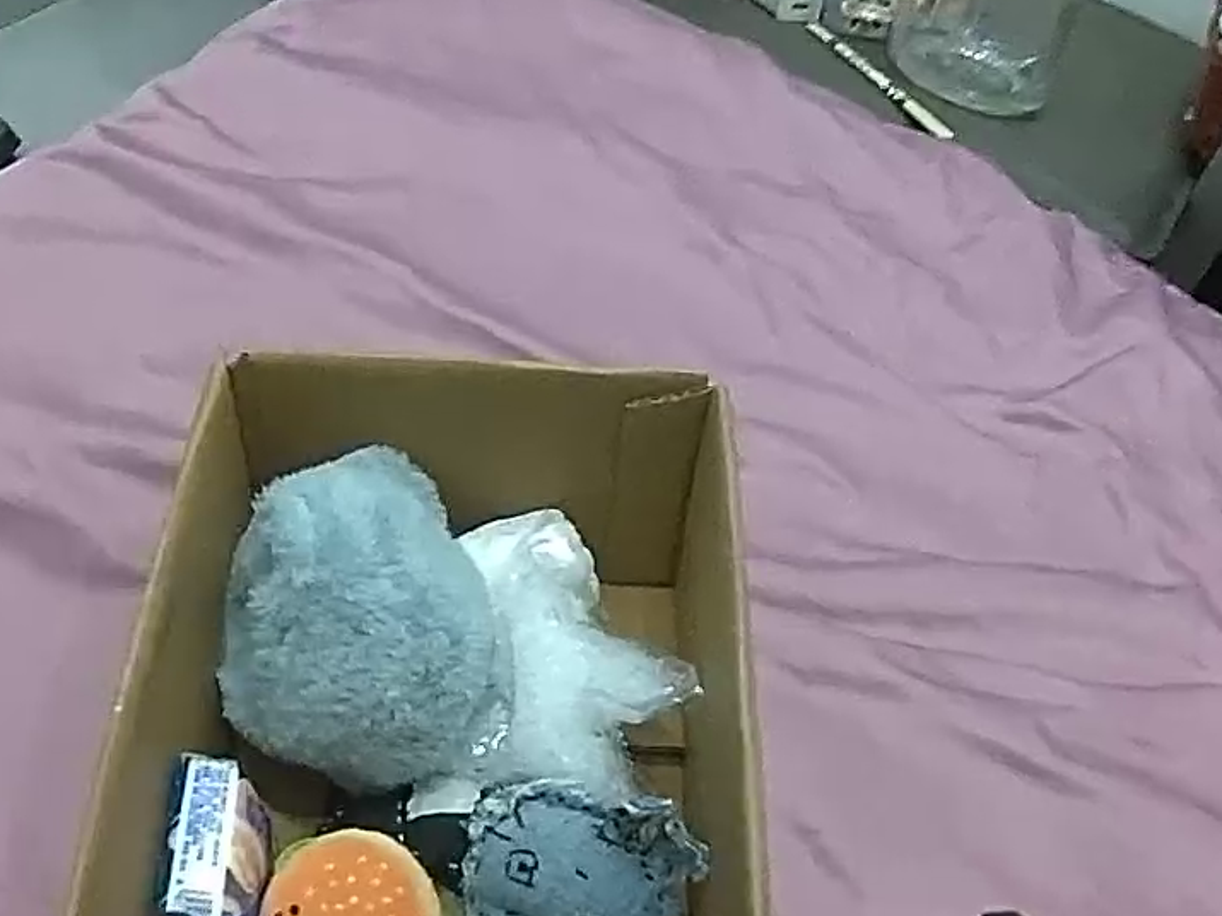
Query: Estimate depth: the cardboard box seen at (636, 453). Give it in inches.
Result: Estimated at 15.2 inches.
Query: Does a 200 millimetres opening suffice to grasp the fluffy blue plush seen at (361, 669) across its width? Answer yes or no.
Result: Yes.
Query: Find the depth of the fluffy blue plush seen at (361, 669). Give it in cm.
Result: About 32.8 centimetres from the camera.
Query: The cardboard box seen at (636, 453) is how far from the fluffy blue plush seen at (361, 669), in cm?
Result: Looks like 11.3 centimetres.
